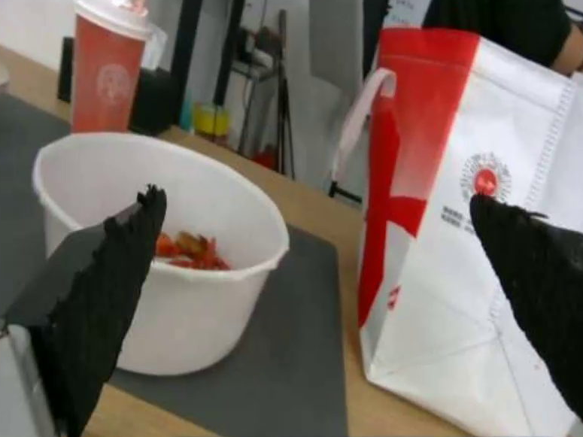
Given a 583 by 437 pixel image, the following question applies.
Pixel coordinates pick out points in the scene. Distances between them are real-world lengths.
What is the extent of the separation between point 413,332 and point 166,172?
1.041 ft

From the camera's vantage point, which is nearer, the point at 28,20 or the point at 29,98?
the point at 29,98

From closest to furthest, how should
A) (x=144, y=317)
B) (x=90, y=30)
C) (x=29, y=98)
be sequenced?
(x=144, y=317)
(x=90, y=30)
(x=29, y=98)

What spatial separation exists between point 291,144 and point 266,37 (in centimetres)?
69.4

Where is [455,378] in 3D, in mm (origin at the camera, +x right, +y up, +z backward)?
(166, -121, -371)

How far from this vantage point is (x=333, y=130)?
2894mm

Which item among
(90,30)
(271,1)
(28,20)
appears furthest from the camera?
(271,1)

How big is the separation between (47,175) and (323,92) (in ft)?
8.67

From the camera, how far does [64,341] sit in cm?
7.7

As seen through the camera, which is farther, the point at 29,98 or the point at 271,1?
the point at 271,1

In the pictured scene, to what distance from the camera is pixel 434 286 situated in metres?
0.36

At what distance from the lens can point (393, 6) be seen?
237.7cm

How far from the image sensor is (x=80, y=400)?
0.08 meters

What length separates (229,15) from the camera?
56.14 inches

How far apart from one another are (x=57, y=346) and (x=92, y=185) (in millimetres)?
366

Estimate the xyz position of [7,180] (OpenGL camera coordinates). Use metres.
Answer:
(-0.367, 0.037, -0.464)

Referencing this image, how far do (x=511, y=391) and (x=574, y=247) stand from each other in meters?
0.33

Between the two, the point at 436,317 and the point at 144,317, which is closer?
the point at 144,317

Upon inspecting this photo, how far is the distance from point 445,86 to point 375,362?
0.22m

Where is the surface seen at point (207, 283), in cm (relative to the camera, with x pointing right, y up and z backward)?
(-6.3, -3.7, -27.5)

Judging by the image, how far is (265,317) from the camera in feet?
1.46

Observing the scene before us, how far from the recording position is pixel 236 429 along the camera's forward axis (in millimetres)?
307

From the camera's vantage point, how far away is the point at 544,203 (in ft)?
1.06
